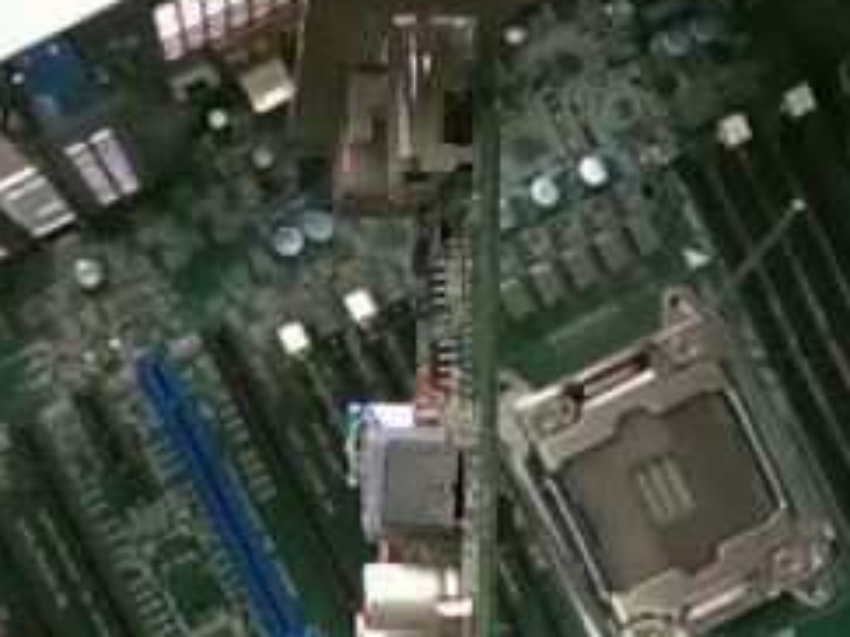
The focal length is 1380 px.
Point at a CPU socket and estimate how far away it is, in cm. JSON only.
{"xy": [673, 519], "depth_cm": 39.6}
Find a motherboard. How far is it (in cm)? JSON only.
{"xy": [82, 470], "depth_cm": 39.3}
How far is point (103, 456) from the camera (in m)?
0.384
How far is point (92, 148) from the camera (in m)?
0.311
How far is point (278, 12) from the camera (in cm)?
35.6
